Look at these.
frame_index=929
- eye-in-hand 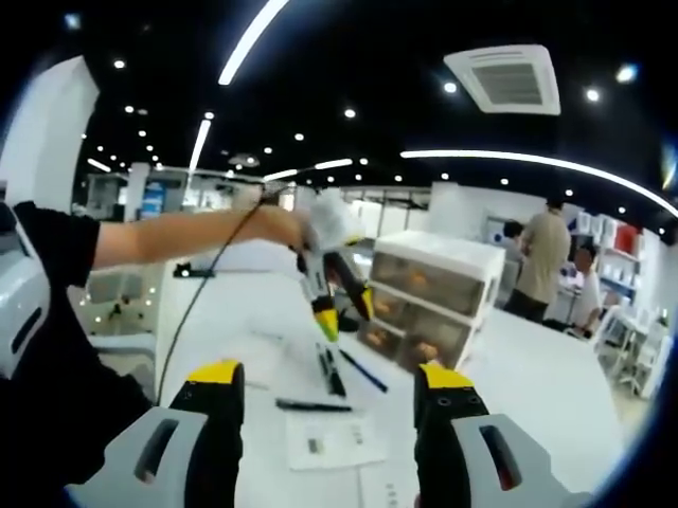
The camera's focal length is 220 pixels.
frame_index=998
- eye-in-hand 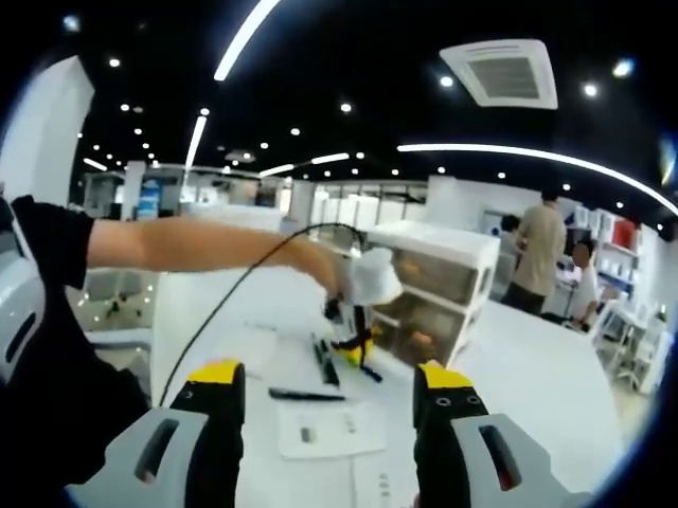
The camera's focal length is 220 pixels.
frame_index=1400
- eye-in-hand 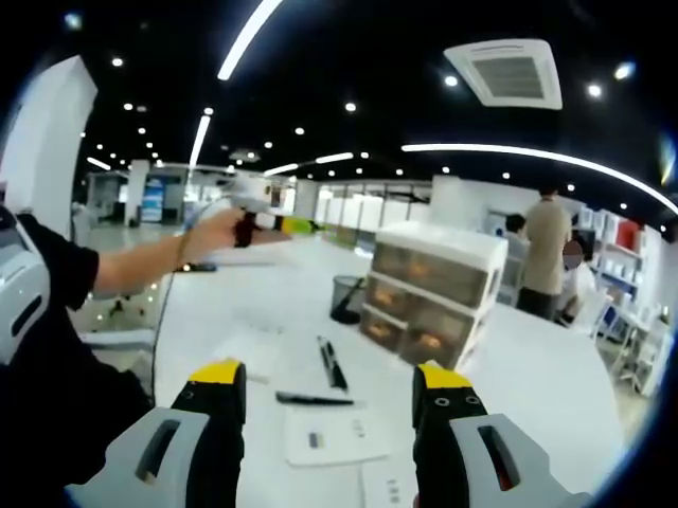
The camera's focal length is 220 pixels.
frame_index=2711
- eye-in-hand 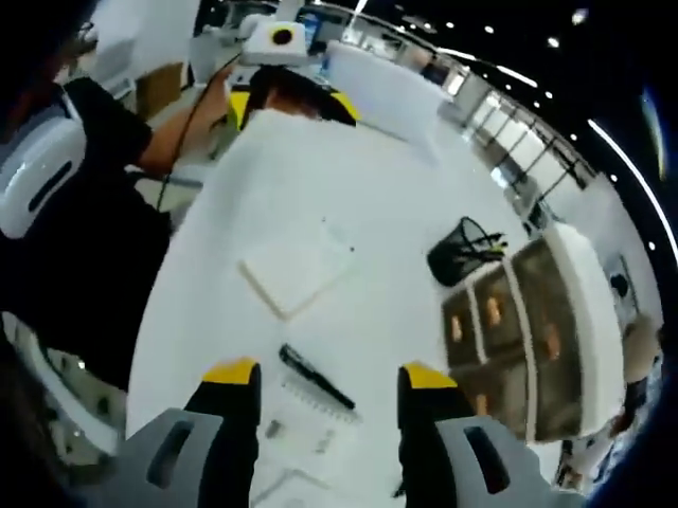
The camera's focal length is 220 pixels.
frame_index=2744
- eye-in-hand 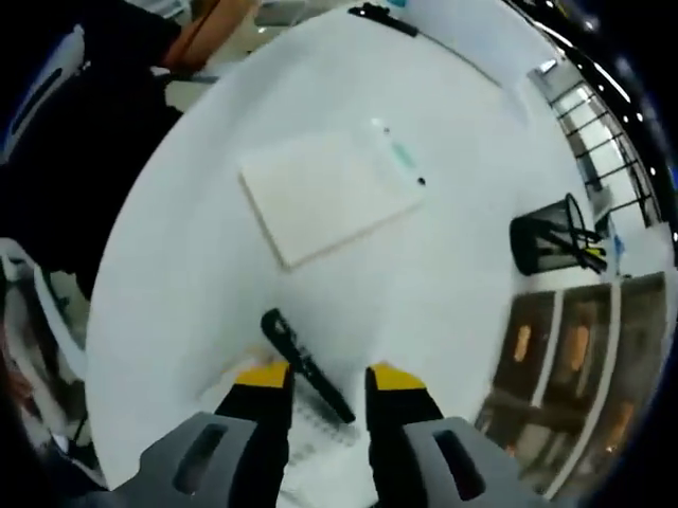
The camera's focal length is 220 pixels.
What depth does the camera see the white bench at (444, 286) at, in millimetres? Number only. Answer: 175
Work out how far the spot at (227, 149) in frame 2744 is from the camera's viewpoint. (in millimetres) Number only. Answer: 155
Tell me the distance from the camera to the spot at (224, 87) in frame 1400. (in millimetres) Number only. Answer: 2200
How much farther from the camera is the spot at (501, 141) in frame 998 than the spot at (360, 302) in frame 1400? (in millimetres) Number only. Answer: 1859
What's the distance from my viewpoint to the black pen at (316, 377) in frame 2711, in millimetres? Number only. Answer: 212
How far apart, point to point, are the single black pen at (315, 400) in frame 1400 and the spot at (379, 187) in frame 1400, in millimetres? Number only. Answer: 5118
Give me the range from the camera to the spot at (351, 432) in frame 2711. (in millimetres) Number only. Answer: 185
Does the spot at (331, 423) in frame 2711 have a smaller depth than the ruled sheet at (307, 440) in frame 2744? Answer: no
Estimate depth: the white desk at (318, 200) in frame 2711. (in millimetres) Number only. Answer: 351
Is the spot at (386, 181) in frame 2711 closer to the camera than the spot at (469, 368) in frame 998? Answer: no
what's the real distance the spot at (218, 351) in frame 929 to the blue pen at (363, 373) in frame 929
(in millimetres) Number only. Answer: 256
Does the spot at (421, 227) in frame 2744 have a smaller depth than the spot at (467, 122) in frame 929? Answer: yes
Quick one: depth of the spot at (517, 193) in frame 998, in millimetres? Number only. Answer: 3411
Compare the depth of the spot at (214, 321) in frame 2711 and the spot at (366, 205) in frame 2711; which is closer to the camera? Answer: spot at (214, 321) in frame 2711
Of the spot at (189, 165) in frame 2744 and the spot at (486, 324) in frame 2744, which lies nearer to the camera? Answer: spot at (189, 165) in frame 2744
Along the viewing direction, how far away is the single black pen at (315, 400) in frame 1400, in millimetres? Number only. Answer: 255
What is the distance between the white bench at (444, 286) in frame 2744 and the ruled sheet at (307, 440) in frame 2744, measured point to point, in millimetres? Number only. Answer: 165
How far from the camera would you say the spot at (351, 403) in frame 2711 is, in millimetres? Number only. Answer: 207
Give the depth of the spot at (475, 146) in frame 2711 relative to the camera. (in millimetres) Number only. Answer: 3639
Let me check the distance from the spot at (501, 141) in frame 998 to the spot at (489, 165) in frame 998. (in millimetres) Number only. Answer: 1227
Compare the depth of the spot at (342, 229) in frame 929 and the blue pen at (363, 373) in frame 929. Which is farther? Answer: blue pen at (363, 373) in frame 929
